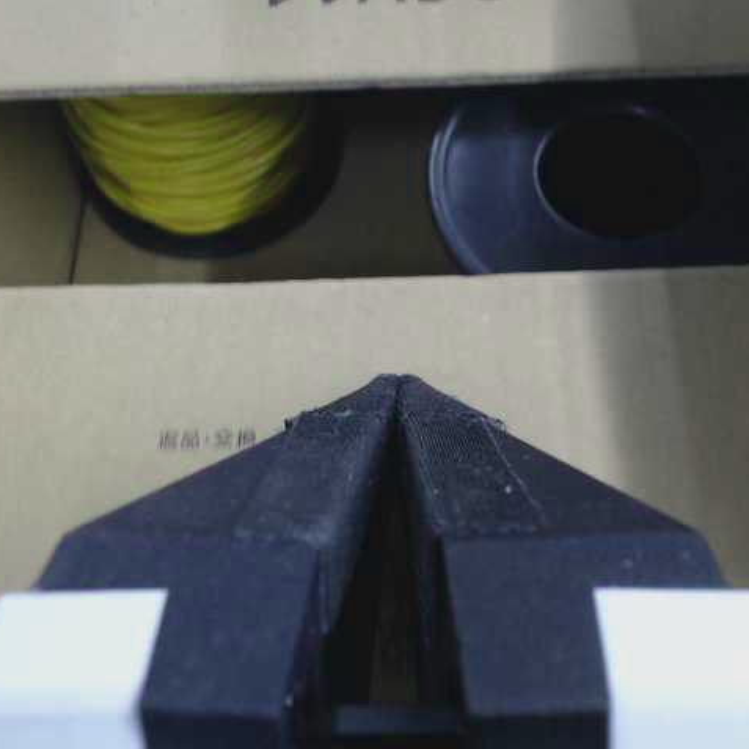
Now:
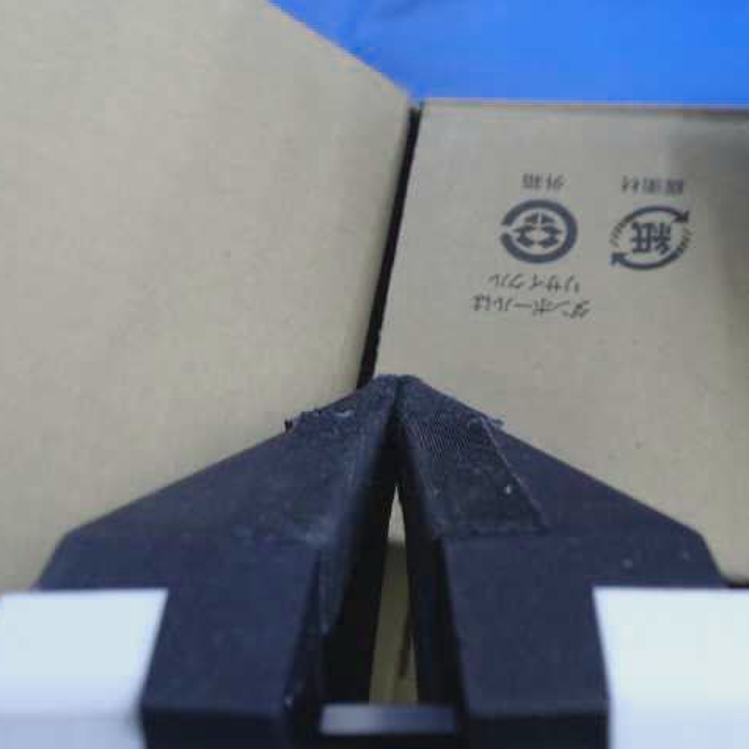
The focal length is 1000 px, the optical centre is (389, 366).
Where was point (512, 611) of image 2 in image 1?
on the gripper
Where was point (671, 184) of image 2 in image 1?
out of view
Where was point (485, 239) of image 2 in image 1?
out of view
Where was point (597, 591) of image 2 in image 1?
on the gripper
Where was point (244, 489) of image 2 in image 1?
on the gripper
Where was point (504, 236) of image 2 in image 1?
out of view
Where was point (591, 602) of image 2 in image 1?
on the gripper
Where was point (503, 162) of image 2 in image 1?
out of view
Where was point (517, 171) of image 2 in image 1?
out of view
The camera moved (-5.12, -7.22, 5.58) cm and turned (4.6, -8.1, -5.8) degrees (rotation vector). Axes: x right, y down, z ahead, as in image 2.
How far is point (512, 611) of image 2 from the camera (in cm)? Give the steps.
Same point in image 1: it moves with the camera, so can't triangulate
Depth ≈ 7.0 cm
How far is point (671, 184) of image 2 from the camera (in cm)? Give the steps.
Same point in image 1: out of view, so can't triangulate
Depth ≈ 20.6 cm
